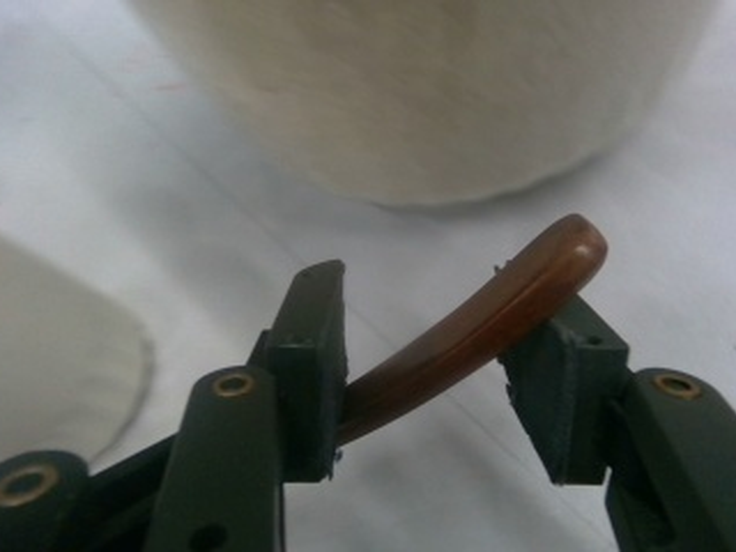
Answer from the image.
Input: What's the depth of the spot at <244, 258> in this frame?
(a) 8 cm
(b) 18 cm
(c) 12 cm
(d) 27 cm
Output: (b) 18 cm
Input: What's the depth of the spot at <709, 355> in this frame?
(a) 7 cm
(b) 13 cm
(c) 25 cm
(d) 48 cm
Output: (b) 13 cm
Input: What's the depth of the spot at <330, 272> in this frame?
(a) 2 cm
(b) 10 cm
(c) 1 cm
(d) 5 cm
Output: (b) 10 cm
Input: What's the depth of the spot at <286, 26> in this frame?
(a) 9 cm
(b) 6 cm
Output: (a) 9 cm
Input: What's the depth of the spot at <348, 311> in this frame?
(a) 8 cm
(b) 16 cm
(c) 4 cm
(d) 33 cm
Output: (b) 16 cm
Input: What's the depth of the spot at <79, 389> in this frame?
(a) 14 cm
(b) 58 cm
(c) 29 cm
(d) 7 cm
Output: (a) 14 cm
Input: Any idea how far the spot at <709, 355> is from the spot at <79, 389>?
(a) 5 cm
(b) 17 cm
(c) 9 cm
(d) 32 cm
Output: (b) 17 cm
